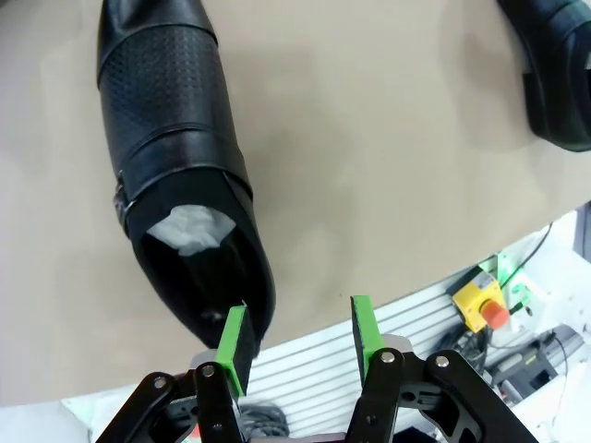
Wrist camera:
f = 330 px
Question: Let me know the depth of the red stop button near (497, 317).
Answer: 436 mm.

Question: Depth estimate for the spot at pixel (448, 183), please.
Answer: 286 mm.

Question: Find the depth of the spot at pixel (196, 158).
Answer: 160 mm.

Question: which one closer to camera, the spot at pixel (248, 185) or the spot at pixel (314, 135)?
Answer: The spot at pixel (248, 185).

Question: The spot at pixel (576, 308) and the spot at pixel (396, 200): which of them is farther from the lens?
Answer: The spot at pixel (576, 308).

